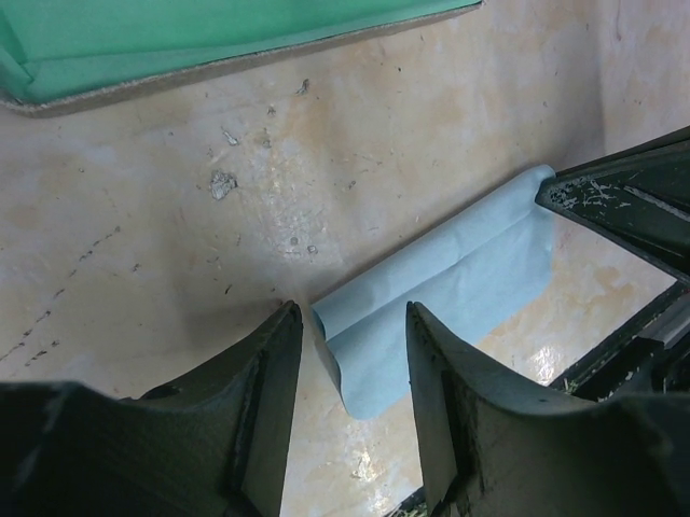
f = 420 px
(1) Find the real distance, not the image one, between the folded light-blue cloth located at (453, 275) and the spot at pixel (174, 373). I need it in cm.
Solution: ~12.2 cm
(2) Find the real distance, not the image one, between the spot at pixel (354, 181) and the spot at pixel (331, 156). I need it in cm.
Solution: ~1.3 cm
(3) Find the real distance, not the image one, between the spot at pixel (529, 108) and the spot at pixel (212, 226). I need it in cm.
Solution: ~15.9 cm
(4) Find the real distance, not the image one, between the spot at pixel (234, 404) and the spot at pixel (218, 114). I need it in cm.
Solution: ~9.3 cm
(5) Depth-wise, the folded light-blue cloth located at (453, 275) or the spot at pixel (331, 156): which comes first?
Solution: Pretty sure it's the spot at pixel (331, 156).
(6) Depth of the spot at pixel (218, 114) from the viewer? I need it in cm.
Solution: Roughly 12.9 cm.
